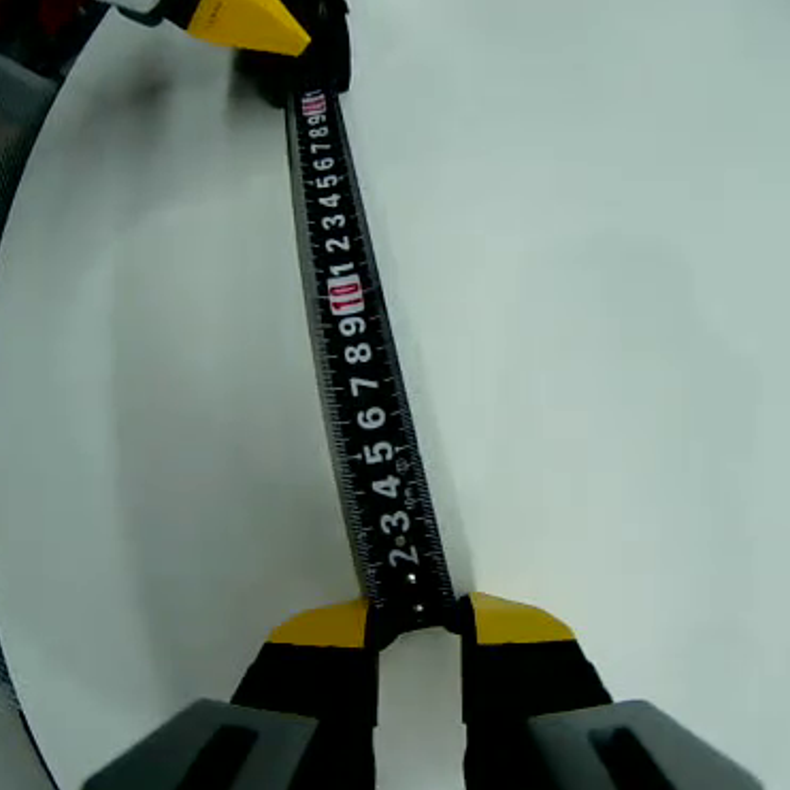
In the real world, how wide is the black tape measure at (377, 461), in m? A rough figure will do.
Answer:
0.02 m
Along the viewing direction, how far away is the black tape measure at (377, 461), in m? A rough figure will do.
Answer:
0.12 m
